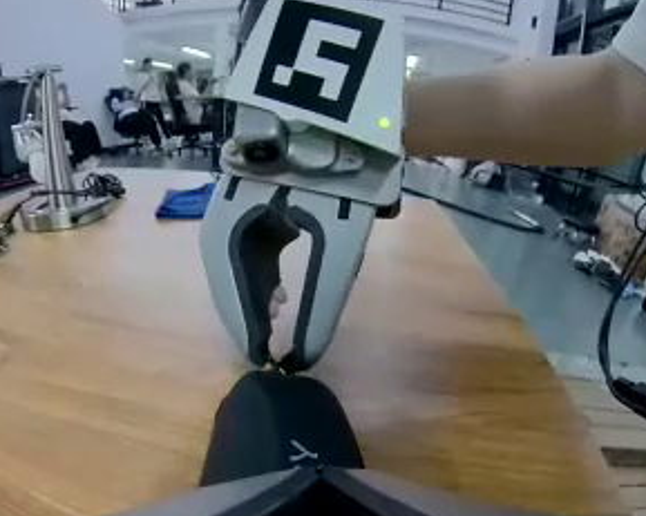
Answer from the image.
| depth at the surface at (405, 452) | 0.174 metres |
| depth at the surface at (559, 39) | 4.048 metres |
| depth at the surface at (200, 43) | 4.747 metres |
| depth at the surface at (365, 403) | 0.208 metres |
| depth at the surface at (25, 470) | 0.122 metres |
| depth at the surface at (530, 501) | 0.145 metres |
